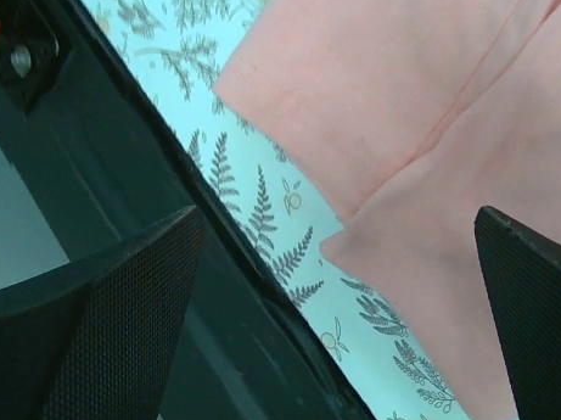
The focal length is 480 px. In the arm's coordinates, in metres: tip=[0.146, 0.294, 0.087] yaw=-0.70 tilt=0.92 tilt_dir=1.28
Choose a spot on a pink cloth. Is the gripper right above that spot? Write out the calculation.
Pink cloth: at (497, 32)
Going straight down, the gripper lands at: (415, 191)
Error right in the picture ≈ 0.033 m
Error up in the picture ≈ 0.067 m
Picture right, in the arm's axes = (cos(yaw), sin(yaw)) = (cos(-0.70), sin(-0.70)) = (0.765, -0.644)
Picture up, in the arm's axes = (-sin(yaw), cos(yaw)) = (0.644, 0.765)
Move = error right × picture right + error up × picture up = 0.033 × (0.765, -0.644) + 0.067 × (0.644, 0.765) = (0.068, 0.030) m
New position = tip + move = (0.146, 0.294) + (0.068, 0.030) = (0.214, 0.324) m
Length of the move = √(0.068² + 0.030²) = 0.074 m
Lined up (within 0.02 m)? 0.074 ≥ 0.02, so no
